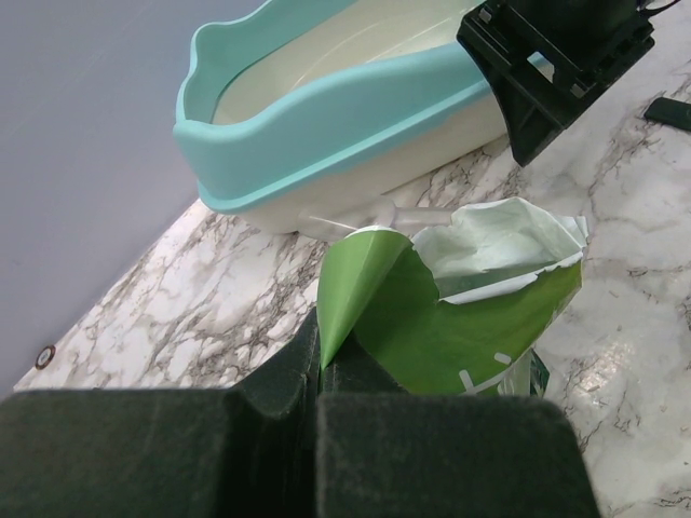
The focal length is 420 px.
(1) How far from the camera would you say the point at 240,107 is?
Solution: approximately 64.9 centimetres
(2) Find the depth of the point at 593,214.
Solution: approximately 37.5 centimetres
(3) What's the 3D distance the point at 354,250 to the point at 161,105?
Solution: approximately 62.4 centimetres
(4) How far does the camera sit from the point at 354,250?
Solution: approximately 10.5 centimetres
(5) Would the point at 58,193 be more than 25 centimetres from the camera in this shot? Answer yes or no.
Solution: yes
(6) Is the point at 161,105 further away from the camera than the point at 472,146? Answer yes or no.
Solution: yes
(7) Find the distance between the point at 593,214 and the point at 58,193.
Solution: approximately 66.6 centimetres
